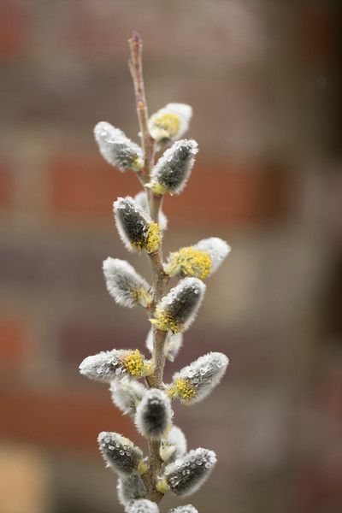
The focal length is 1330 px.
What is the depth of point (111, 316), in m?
1.385
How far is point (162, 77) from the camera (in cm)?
132.1
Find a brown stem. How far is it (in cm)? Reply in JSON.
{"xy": [156, 257], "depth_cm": 39.6}
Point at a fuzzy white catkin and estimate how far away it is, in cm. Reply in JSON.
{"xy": [111, 365], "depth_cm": 39.8}
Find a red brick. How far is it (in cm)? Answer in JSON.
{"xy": [191, 205], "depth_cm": 131.4}
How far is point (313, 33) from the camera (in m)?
1.302
